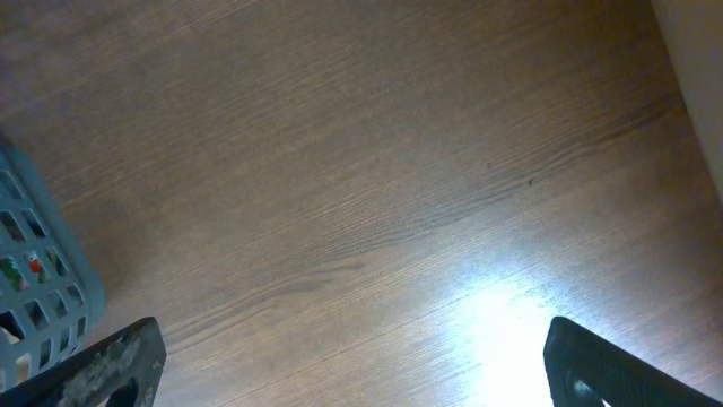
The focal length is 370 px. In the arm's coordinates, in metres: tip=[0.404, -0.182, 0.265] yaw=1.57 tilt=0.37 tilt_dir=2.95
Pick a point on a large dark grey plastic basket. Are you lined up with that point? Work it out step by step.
Large dark grey plastic basket: pixel (53, 337)
Going straight down, the gripper lands at: (339, 220)
Gap right in the image ≈ -0.213 m
Gap up in the image ≈ -0.078 m
Image right, in the arm's axes = (cos(yaw), sin(yaw)) = (cos(1.57), sin(1.57)) = (0.001, 1.000)
Image up, in the arm's axes = (-sin(yaw), cos(yaw)) = (-1.000, 0.001)
Move = gap right × image right + gap up × image up = -0.213 × (0.001, 1.000) + (-0.078) × (-1.000, 0.001) = (0.078, -0.213) m
New position = tip + move = (0.404, -0.182) + (0.078, -0.213) = (0.482, -0.395) m
Distance to move = √(0.078² + (-0.213)²) = 0.227 m
Lined up (within 0.02 m)? 0.227 ≥ 0.02, so no
